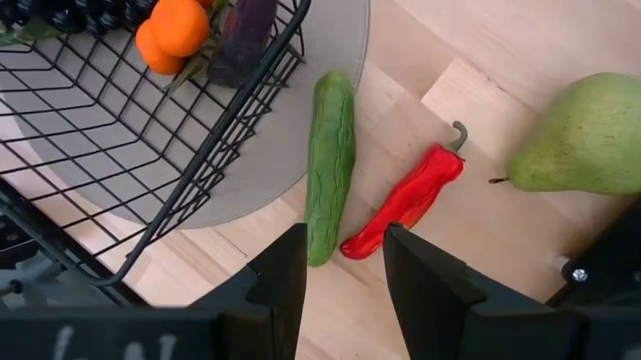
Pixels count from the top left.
displacement to the pear at x=587, y=135, fingertip origin, gripper axes
A rough figure will do. right: 15 cm; up: 1 cm; forward: 10 cm
How far should the end effector advance along its axis to be level with the cucumber at x=329, y=159? A rough figure will do. 15 cm
